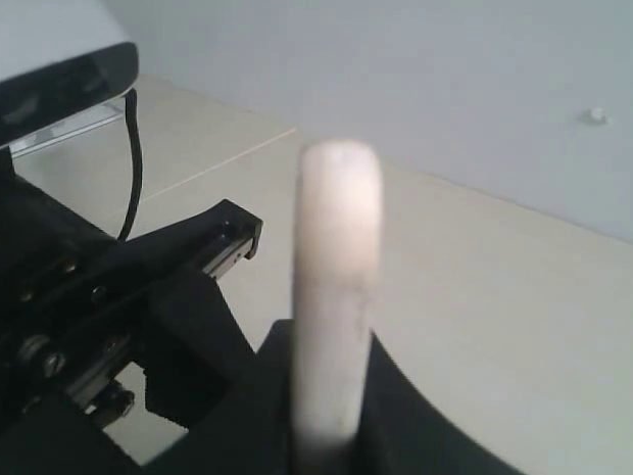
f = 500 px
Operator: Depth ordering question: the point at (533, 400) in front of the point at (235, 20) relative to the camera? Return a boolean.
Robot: true
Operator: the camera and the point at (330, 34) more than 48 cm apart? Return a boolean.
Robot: true
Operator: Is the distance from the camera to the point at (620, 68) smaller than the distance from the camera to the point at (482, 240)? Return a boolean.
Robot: true
